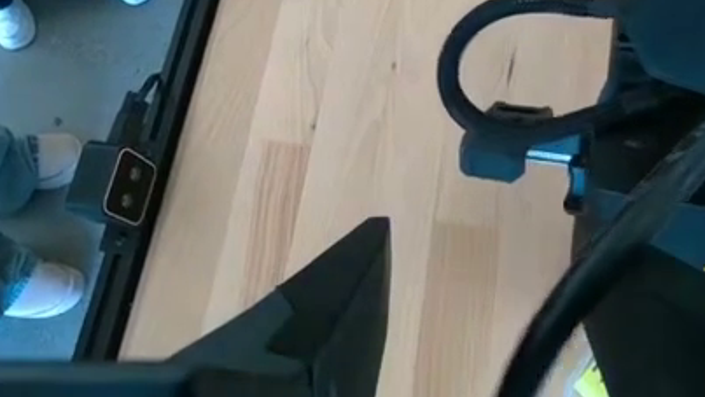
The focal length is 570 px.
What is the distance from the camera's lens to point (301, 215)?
409 mm

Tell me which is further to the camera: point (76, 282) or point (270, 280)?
point (76, 282)

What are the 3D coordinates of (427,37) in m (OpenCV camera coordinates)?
(0.059, -0.126, 0.432)

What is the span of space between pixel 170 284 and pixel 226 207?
2.49 inches

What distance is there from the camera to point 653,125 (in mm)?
181

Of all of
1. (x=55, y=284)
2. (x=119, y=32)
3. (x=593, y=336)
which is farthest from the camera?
(x=119, y=32)

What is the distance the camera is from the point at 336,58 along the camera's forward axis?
436 millimetres

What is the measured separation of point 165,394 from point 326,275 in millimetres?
45

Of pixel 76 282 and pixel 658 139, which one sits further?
pixel 76 282

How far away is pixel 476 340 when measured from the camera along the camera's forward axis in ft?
1.232

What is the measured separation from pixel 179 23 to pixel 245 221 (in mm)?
170

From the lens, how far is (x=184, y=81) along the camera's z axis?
0.441 meters

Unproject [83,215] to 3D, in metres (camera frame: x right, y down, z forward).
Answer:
(-0.166, 0.010, 0.375)

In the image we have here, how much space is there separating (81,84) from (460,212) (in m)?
1.279

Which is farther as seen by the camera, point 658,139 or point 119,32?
point 119,32

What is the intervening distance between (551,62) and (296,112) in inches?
7.84

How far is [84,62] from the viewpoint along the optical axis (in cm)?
142.9

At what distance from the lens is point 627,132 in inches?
7.26

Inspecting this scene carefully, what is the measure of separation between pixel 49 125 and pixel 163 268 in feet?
3.805

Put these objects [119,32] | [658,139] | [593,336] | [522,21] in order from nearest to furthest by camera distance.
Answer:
[593,336] < [658,139] < [522,21] < [119,32]

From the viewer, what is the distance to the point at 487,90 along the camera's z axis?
41.4 centimetres

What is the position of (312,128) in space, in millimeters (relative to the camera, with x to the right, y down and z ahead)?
(-29, -52, 424)

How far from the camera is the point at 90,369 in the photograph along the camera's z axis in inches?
1.52
